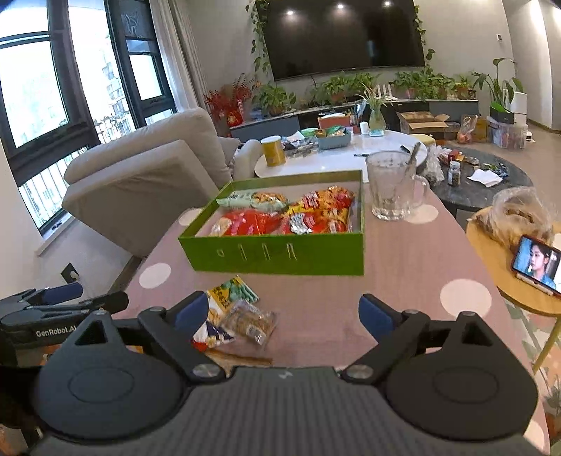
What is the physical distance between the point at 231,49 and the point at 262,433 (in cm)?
285.4

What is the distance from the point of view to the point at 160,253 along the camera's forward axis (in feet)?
1.650

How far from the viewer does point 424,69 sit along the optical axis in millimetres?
2032

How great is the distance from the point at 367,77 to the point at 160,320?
8.898 feet

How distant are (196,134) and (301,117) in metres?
1.898

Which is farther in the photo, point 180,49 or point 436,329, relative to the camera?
point 180,49

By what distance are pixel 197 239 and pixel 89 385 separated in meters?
0.351

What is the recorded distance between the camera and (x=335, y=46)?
6.636 feet

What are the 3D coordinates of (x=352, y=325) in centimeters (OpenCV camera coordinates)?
(7.8, 10.5, 27.6)

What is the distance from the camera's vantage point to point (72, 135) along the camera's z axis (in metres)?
1.015

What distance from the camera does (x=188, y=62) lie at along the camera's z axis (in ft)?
6.636

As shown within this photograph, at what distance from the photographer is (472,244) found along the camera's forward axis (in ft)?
1.520

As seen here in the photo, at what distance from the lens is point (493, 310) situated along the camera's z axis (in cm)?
22.6

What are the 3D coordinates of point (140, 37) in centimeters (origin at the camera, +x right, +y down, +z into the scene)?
(-128.9, -175.6, 154.9)

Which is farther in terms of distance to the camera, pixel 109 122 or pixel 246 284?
pixel 109 122

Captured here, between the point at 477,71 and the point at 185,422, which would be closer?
the point at 185,422

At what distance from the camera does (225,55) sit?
2.141 metres

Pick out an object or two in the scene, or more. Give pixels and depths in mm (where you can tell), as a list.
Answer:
- green box (277, 256): 352 mm
- pink dotted table (403, 277): 314 mm
- glass mug (393, 186)
